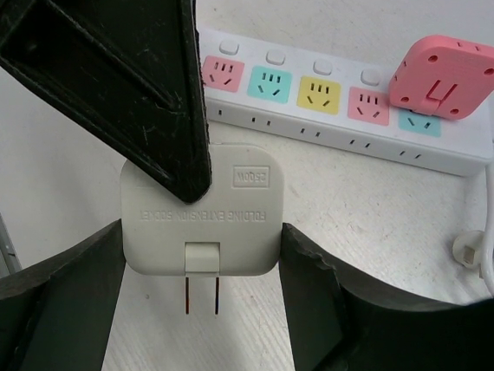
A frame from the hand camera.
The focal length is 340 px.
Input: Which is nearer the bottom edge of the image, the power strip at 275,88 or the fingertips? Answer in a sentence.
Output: The fingertips are nearer the bottom of the image than the power strip at 275,88.
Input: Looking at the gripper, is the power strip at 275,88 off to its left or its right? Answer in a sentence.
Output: The side of the gripper that the power strip at 275,88 is on is the right.
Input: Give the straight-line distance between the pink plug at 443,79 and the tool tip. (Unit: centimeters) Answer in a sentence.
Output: Distance from the claw tips to the pink plug at 443,79 is estimated at 22.2 cm.
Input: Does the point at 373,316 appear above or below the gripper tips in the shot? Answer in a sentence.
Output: The point at 373,316 appears below the gripper tips in the shot.
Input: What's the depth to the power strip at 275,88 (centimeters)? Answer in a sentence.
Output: Looking through the camera, the power strip at 275,88 is about 28.3 cm away.
